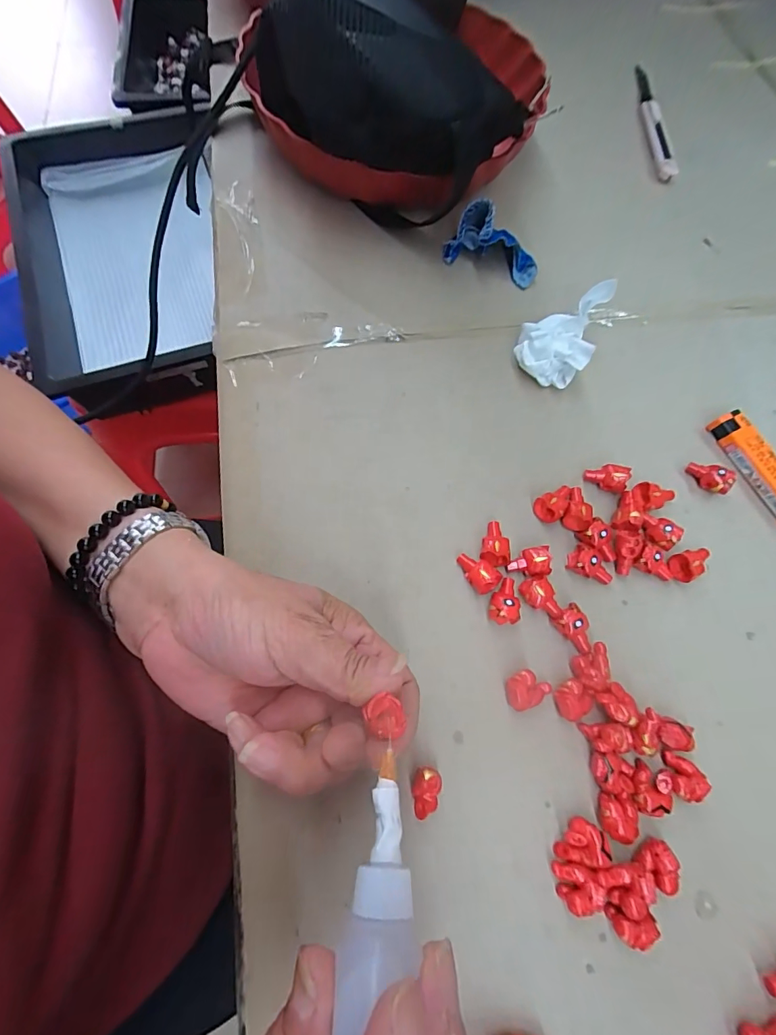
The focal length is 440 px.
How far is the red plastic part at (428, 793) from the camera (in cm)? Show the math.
Edge pixels: (424, 766), (424, 820)
Real span ≈ 2.6 cm
Span in pixels = 820 − 766 = 54 px
Distance from the camera = focal length × real span / span in pixels = 440 × 2.6 / 54 = 21.2 cm
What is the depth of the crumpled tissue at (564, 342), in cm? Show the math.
Edge pixels: (601, 282), (561, 390)
Real span ≈ 7.7 cm
Span in pixels = √((601 − 561)² + (390 − 282)²) = 115 px
Distance from the camera = focal length × real span / span in pixels = 440 × 7.7 / 115 = 29.5 cm
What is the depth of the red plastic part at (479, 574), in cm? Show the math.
Edge pixels: (459, 554), (494, 590)
Real span ≈ 2.8 cm
Span in pixels = √((494 − 459)² + (590 − 554)²) = 50 px
Distance from the camera = focal length × real span / span in pixels = 440 × 2.8 / 50 = 24.6 cm
